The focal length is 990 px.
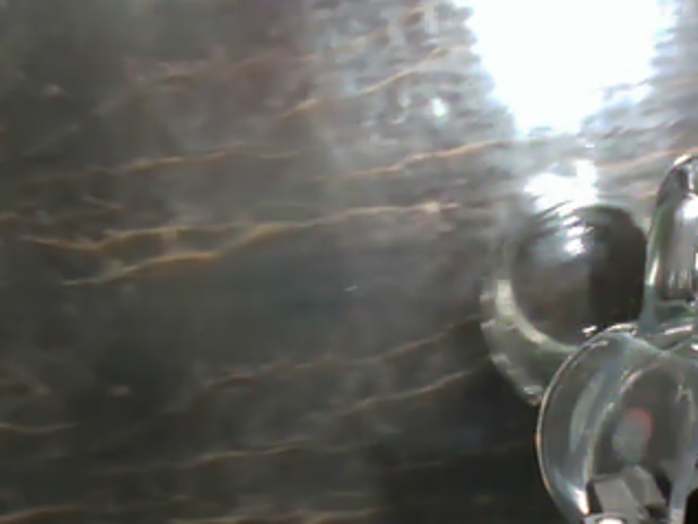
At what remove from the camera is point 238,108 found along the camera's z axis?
48.3 centimetres

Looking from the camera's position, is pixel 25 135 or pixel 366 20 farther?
pixel 25 135

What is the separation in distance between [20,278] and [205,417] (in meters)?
0.111

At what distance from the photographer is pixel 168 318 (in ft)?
1.646

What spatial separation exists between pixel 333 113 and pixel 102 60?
111mm

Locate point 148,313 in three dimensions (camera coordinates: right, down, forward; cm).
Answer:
(-9.6, 2.5, 50.3)

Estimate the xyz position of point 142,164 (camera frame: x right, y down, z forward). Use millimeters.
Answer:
(-97, -46, 494)

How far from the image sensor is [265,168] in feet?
1.590

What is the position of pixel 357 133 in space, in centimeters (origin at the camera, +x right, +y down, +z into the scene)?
(0.4, -6.1, 47.5)

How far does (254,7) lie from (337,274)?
0.426 feet

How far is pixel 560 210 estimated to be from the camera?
46.3cm

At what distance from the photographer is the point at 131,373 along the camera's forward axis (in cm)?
50.9

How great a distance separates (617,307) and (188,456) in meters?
0.224

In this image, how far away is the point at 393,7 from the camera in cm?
46.5

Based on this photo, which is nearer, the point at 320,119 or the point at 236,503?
the point at 320,119

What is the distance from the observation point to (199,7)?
48.0cm

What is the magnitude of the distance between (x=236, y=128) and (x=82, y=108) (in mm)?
73

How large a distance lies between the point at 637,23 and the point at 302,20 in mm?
155

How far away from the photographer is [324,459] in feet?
1.635

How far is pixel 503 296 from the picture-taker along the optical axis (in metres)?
0.471

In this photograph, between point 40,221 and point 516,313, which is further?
point 40,221
